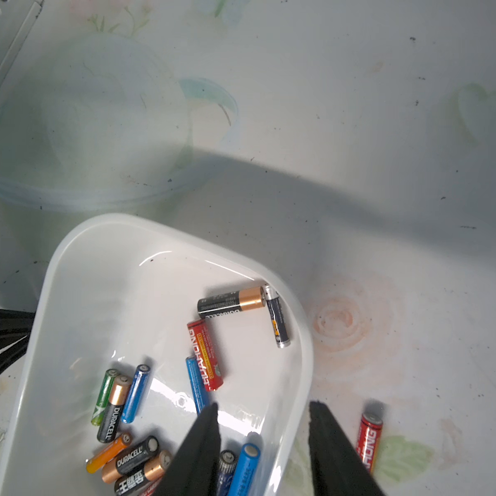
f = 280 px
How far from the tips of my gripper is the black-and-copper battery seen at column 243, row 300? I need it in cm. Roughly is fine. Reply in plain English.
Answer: Measured from the fingertips, the black-and-copper battery seen at column 243, row 300 is 11 centimetres away.
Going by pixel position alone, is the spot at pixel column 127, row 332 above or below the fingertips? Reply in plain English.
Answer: In the photo, the spot at pixel column 127, row 332 is above the fingertips.
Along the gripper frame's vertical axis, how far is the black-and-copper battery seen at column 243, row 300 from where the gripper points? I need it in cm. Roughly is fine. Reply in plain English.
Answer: The gripper's vertical error to the black-and-copper battery seen at column 243, row 300, expressed in its own frame, is 3 centimetres down.
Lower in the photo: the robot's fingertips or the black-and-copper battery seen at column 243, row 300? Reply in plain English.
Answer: In the photo, the robot's fingertips appear lower than the black-and-copper battery seen at column 243, row 300.
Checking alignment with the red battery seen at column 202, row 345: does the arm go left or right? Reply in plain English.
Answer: The red battery seen at column 202, row 345 is positioned to the gripper's left.
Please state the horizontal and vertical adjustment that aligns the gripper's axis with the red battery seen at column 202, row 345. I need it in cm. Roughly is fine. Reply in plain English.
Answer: To line the gripper up with the red battery seen at column 202, row 345 in its own frame, it should move 4 centimetres left and 6 centimetres down.
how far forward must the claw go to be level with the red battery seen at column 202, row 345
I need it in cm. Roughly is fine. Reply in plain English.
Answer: The approach depth from the fingertips to the red battery seen at column 202, row 345 is about 9 centimetres.
